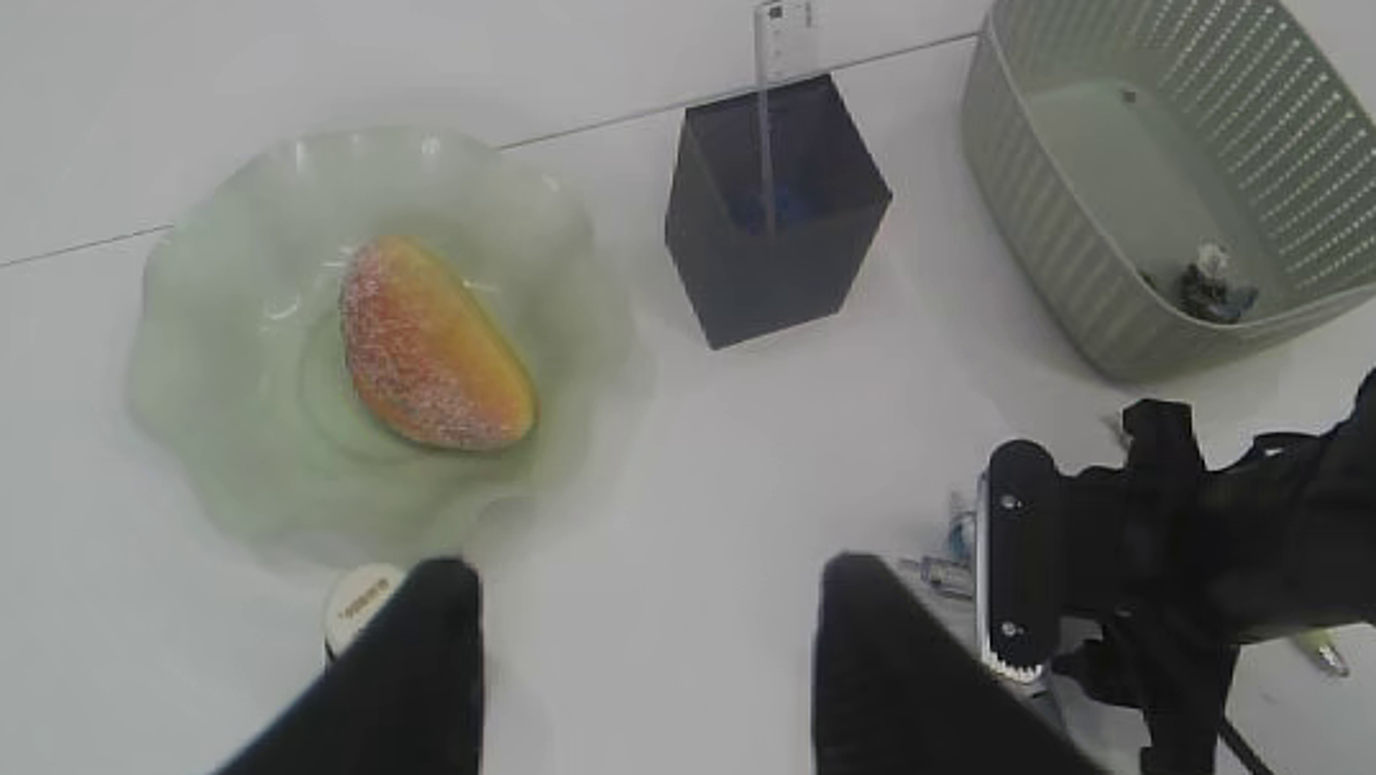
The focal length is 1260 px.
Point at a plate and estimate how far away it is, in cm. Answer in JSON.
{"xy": [241, 382], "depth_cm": 58.7}
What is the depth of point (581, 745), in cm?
53.6
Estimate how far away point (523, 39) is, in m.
0.710
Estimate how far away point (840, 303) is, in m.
0.629
